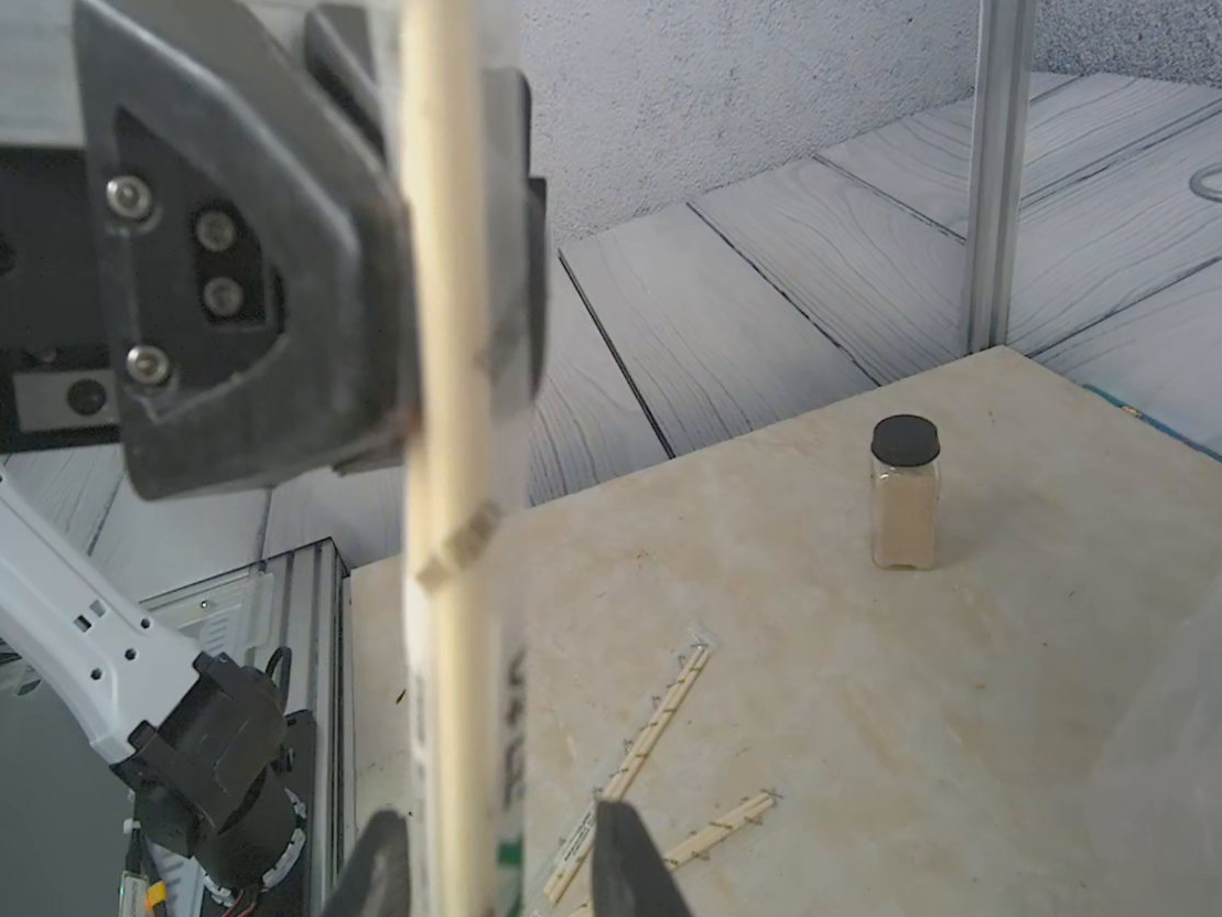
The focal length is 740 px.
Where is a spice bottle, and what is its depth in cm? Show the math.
Position in the image: (905, 435)
Edge pixels: (905, 414), (905, 568)
Apparent size = 568 - 414 = 154 px
Physical size: about 10.9 cm
Depth = focal length * physical size / apparent size = 740 * 10.9 / 154 = 52.4 cm
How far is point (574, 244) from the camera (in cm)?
65.4
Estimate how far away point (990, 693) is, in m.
0.460
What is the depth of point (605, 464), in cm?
75.8
